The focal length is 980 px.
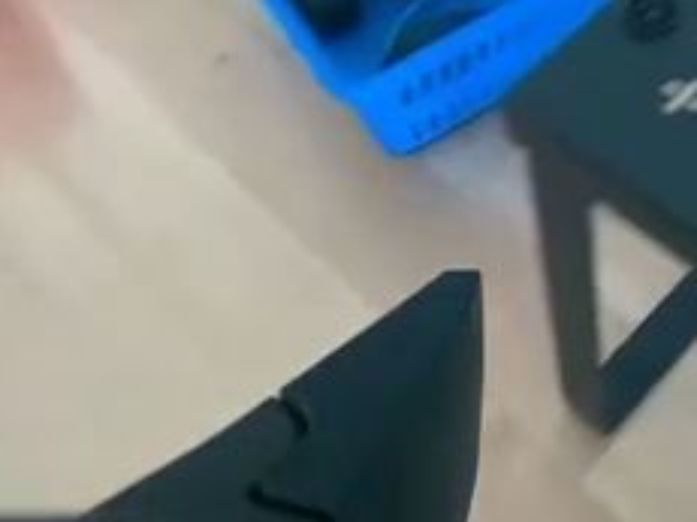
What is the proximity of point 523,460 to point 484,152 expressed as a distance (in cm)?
11.0

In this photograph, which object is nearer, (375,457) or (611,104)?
(375,457)

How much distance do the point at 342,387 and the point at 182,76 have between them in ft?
1.09

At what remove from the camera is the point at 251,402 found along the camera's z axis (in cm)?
31.8

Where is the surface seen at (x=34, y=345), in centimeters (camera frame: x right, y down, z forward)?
(-9.7, 2.6, 35.0)

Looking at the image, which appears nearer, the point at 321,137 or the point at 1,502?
the point at 1,502

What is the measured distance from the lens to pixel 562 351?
0.24 meters

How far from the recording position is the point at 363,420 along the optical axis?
0.07 m

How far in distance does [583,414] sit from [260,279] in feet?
0.39

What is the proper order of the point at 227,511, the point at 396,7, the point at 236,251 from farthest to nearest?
the point at 396,7 > the point at 236,251 > the point at 227,511

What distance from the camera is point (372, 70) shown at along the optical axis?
365 mm

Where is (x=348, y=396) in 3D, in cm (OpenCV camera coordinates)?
(0.0, 1.0, 7.7)

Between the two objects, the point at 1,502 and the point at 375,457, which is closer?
the point at 375,457

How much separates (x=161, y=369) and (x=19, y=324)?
0.06 meters

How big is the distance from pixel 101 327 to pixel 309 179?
8.1 cm

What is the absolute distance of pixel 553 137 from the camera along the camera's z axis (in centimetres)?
15.2

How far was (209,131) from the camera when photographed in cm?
37.8

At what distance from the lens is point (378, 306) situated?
322 millimetres

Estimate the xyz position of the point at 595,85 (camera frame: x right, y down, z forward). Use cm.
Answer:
(4.0, -2.8, 15.4)

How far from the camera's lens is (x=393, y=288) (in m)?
0.32

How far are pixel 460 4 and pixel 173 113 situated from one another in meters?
0.12

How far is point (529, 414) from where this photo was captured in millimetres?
290

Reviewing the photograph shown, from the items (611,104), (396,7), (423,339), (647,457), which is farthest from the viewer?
(396,7)
